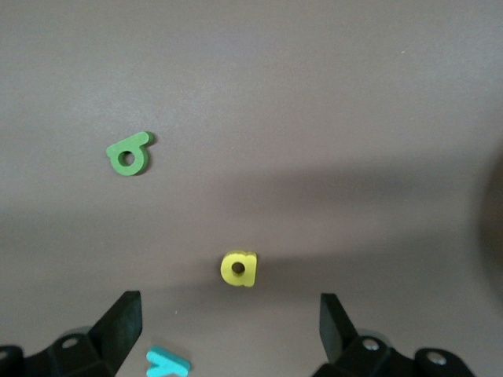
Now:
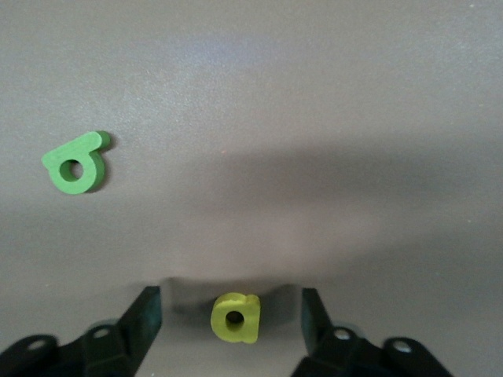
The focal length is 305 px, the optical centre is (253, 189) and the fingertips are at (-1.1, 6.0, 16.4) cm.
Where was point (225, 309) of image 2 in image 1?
[231, 260]
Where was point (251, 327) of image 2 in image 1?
[250, 274]
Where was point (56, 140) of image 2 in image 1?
[114, 137]
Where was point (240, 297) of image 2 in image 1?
[242, 252]
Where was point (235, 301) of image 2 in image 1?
[238, 255]
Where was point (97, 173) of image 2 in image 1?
[144, 161]
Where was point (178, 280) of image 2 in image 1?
[198, 239]
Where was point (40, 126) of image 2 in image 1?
[104, 127]
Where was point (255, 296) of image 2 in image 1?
[253, 252]
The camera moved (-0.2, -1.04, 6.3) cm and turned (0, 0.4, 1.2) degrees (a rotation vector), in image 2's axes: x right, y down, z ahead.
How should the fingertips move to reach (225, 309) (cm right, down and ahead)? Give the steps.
In image 1: (231, 260)
Lens distortion: small
With the camera's turn undone = (231, 260) rotated by (0, -0.4, -1.2) degrees = (230, 261)
Disparity in y = 261 - 309 = -48 px
Pixels from centre = 261 - 189 = 72 px
Depth = (focal length * move down - pixels from centre * move ahead) / disparity = (305 * (-1.04) - 72 * 6.3) / (-48) = (-317.2 - 453.6) / (-48) = -770.8 / (-48) = 16.1 cm
Right of the camera = (x - centre x) * depth / focal length = (225 - 253) * 16.1 / 305 = -1.5 cm
Down from the camera = (y - centre y) * depth / focal length = (309 - 189) * 16.1 / 305 = 6.3 cm
From the fingertips = (right, down, depth) - fingertips = (-1.5, 6.3, 16.1) - (-1.1, 6.0, 16.4) = (-0.4, 0.3, -0.3) cm
Between the fingers? yes
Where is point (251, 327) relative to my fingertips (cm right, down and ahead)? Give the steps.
In image 1: (250, 274)
Lens distortion: small
With the camera's turn undone = (250, 274) rotated by (0, -0.4, -1.2) degrees = (250, 274)
Disparity in y = 274 - 327 = -53 px
Pixels from centre = 274 - 189 = 85 px
Depth = (focal length * move down - pixels from centre * move ahead) / disparity = (305 * (-1.04) - 85 * 6.3) / (-53) = (-317.2 - 535.5) / (-53) = -852.7 / (-53) = 16.1 cm
Right of the camera = (x - centre x) * depth / focal length = (251 - 253) * 16.1 / 305 = -0.1 cm
Down from the camera = (y - centre y) * depth / focal length = (327 - 189) * 16.1 / 305 = 7.3 cm
From the fingertips = (right, down, depth) - fingertips = (-0.1, 7.3, 16.1) - (-1.1, 6.0, 16.4) = (1.0, 1.3, -0.3) cm
Between the fingers? maybe
